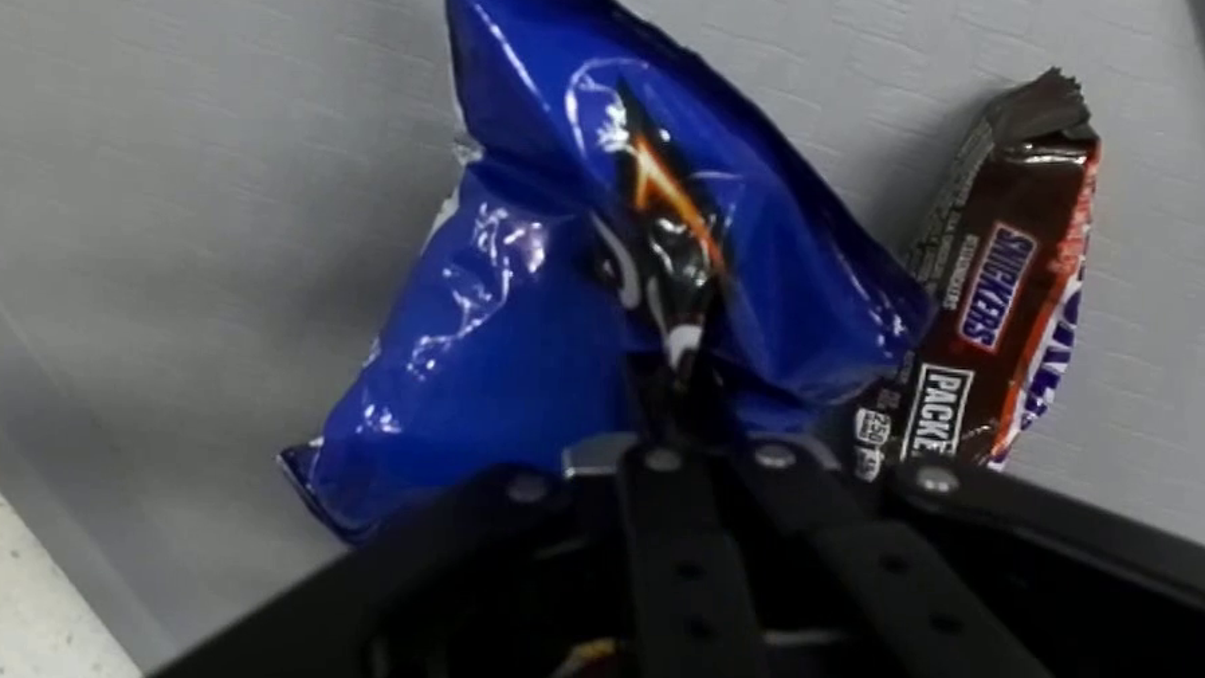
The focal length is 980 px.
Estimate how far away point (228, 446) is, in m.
0.25
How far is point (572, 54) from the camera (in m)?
0.14
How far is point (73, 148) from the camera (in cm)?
22.3
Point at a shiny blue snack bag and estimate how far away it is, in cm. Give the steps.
Pixel: (646, 231)
Endpoints: (433, 231), (899, 362)
Size in pixels = √((899 - 433)² + (362 - 231)²) = 484 px
Actual size ≈ 7.5 cm
Distance from the camera = focal length · actual size / size in pixels = 980 · 7.5 / 484 = 15.2 cm
